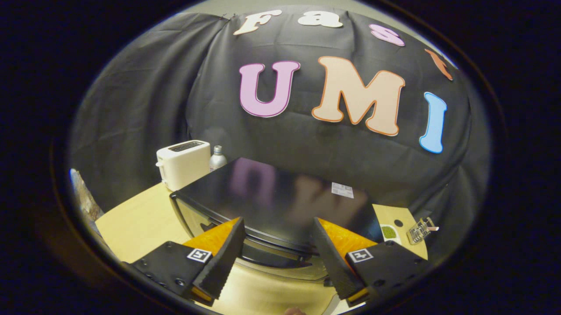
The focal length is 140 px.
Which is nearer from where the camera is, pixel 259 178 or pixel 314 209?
pixel 314 209

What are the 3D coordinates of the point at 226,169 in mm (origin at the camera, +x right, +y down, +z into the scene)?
(-119, 16, 281)

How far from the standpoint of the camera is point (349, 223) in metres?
0.185

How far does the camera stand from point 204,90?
0.606m

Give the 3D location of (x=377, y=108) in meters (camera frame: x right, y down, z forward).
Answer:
(0.351, -0.236, 0.419)

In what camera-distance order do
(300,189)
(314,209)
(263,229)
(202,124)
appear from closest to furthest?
(263,229), (314,209), (300,189), (202,124)

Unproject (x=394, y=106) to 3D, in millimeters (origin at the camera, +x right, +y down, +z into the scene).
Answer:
(426, -253, 387)

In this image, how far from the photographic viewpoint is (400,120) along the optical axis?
40.1 cm

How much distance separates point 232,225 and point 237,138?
62.2 cm

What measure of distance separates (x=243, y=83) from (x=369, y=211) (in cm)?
70.9

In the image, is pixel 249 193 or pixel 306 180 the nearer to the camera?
pixel 249 193

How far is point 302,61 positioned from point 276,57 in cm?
12.6

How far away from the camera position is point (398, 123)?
0.411 meters

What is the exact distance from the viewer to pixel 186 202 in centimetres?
16.8

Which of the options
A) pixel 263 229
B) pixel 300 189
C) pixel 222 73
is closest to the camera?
pixel 263 229

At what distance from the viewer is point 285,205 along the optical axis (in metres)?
0.212

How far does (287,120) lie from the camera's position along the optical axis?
56.5 centimetres

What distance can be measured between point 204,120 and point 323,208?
0.788m

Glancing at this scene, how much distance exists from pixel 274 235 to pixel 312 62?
0.627 meters

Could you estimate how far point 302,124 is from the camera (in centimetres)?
55.2

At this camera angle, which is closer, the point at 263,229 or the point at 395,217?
the point at 263,229

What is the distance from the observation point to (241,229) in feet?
0.417

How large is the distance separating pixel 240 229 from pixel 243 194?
97 millimetres
